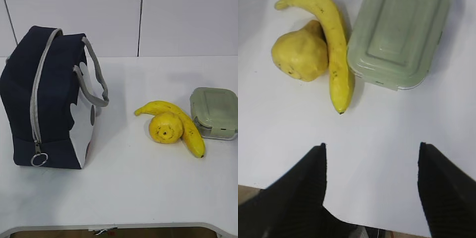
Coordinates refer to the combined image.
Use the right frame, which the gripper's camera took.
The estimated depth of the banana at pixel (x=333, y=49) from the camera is 32.1 cm.
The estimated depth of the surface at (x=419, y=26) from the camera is 28.0 cm.
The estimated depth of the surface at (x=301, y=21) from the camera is 37.1 cm.
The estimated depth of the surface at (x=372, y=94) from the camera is 34.7 cm.
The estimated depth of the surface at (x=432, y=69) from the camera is 33.5 cm.
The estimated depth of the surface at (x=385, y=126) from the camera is 34.2 cm.
